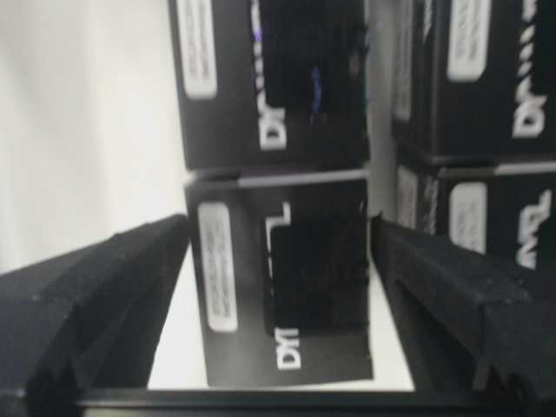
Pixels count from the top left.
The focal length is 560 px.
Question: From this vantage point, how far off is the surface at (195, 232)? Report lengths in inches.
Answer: 6.1 inches

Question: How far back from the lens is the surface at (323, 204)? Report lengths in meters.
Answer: 0.148 meters

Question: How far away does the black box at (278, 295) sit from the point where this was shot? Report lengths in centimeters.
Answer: 15.4 centimeters

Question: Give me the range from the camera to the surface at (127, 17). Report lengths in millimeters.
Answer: 185 millimeters

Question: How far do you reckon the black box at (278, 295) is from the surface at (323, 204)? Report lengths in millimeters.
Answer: 28 millimeters

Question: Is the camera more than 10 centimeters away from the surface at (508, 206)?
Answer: yep

